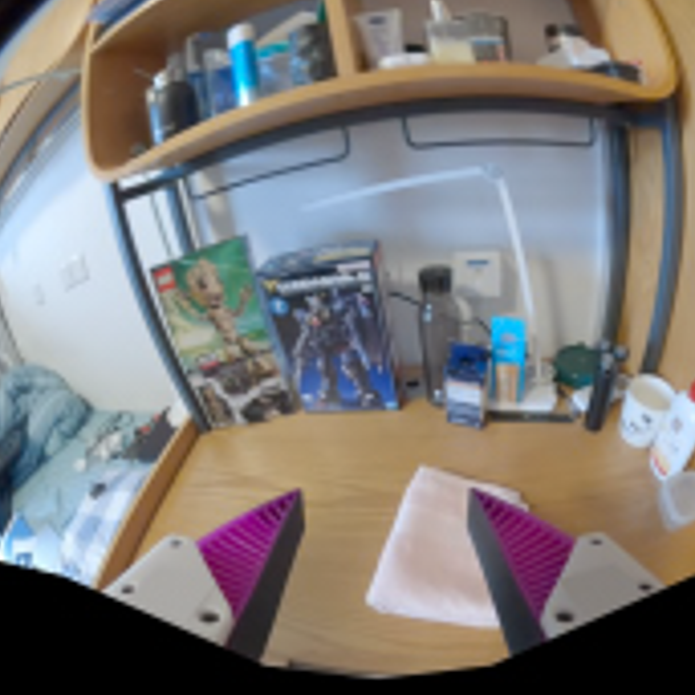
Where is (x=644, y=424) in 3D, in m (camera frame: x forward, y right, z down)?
(0.395, 0.455, 0.118)

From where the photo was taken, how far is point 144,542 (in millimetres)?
485

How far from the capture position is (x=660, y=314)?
0.400m

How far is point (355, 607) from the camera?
354 mm

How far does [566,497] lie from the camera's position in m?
0.404

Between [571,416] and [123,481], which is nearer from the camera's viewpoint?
[571,416]

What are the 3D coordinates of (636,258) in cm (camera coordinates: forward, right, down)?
(48.4, 53.4, -17.5)

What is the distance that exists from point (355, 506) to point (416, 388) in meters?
0.295

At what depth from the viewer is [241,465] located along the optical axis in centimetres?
62.2

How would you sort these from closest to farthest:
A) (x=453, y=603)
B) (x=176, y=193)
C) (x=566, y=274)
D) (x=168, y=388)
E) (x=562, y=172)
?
(x=453, y=603), (x=562, y=172), (x=566, y=274), (x=176, y=193), (x=168, y=388)

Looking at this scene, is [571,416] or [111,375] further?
[111,375]

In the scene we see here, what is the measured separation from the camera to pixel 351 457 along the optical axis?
58.8cm

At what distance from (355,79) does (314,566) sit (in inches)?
23.47

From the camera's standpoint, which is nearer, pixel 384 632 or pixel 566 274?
pixel 384 632

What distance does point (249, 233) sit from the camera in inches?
28.38

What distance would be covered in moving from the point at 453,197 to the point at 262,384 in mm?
512

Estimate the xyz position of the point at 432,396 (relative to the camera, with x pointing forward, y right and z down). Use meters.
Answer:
(0.641, 0.157, 0.090)

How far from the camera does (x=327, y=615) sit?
0.349m

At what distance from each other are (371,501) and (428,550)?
14.7cm

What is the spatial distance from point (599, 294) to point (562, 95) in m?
0.450

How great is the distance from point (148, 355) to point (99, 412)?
1.766ft

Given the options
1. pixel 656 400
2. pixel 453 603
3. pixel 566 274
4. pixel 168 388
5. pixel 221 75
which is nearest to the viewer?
pixel 453 603

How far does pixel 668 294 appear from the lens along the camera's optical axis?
375mm
